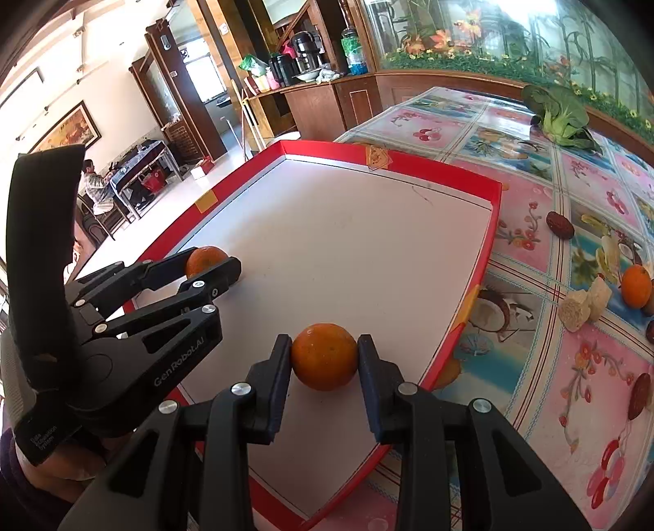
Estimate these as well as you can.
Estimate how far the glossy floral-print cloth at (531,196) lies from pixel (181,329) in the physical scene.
292 millimeters
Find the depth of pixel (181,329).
96 millimeters
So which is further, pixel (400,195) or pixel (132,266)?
Pixel (400,195)
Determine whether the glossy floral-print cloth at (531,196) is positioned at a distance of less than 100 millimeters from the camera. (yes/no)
No
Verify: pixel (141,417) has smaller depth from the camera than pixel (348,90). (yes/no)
Yes
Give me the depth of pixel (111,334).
81 millimeters
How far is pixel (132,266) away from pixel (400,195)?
220 millimeters
